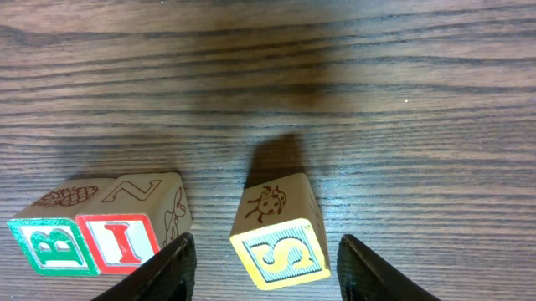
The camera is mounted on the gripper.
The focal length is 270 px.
Question: remaining gripper advance to the green-edged block at 48,237, in m?
Answer: 0.009

Question: Need depth of the yellow-faced cube at 278,232 from the camera. Report lengths in m.
Answer: 0.093

Question: Compute the lateral displacement of the yellow-faced cube at 278,232 from the center of the fingertips. Report lengths in m. Positive means right.
Answer: 0.005

Question: Tell me whether the green-edged block at 48,237 is left or right of the end effector.
Answer: left

